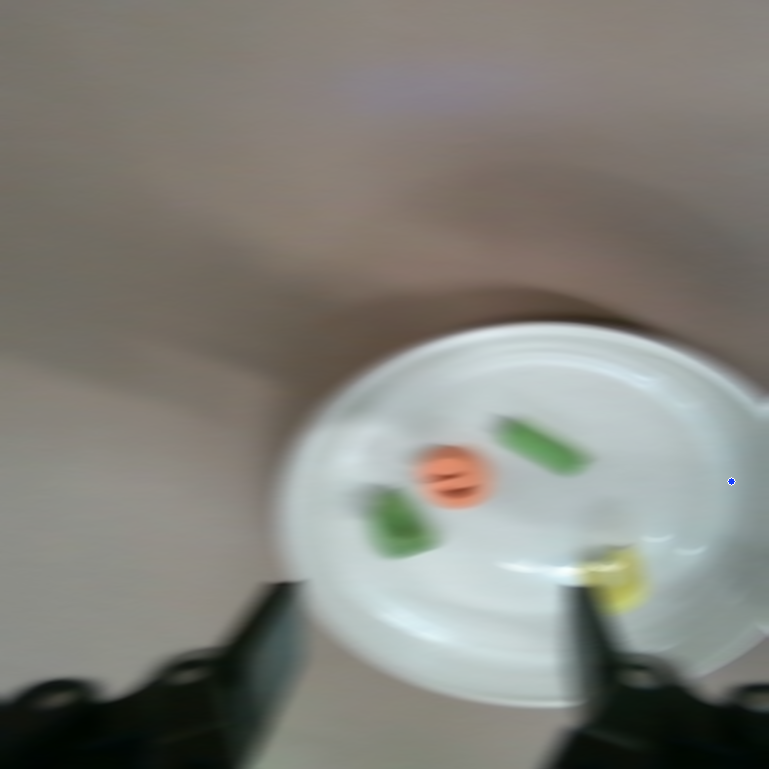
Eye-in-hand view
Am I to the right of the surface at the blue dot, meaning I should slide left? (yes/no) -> no
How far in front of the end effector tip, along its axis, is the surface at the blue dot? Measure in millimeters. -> Roughly 74 millimetres.
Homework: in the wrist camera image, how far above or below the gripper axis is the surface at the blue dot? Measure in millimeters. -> I'd say 15 millimetres up.
